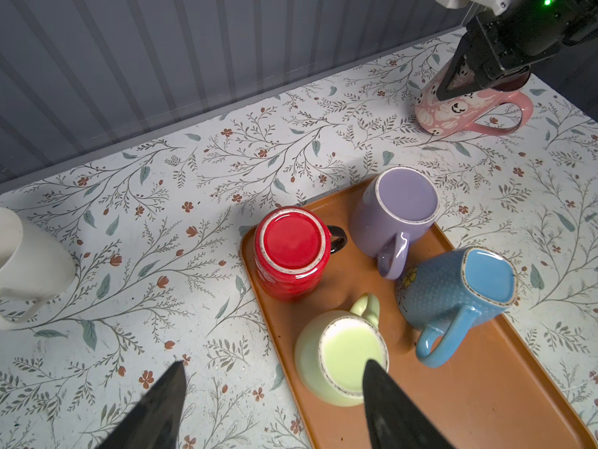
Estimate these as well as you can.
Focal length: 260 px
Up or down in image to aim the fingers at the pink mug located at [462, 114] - up
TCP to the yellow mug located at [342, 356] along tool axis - 8 cm
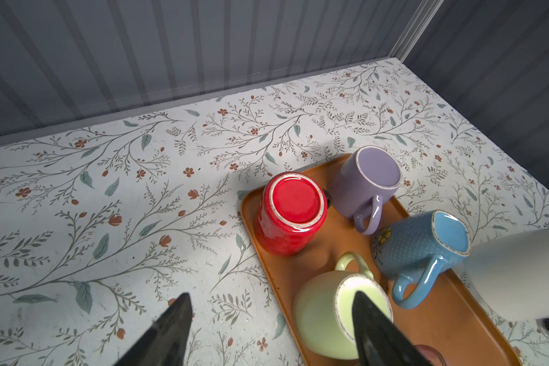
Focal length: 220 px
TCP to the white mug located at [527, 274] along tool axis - 9 cm
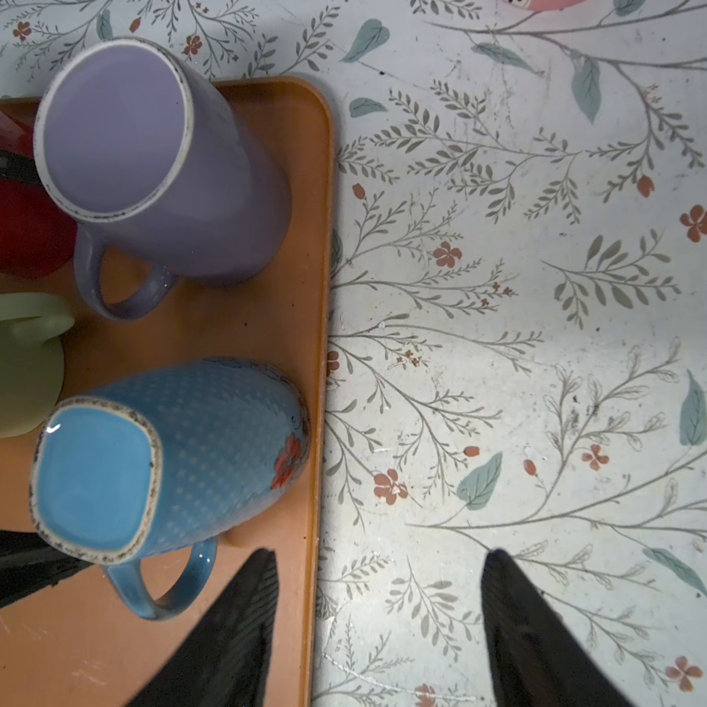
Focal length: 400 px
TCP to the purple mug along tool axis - 11 cm
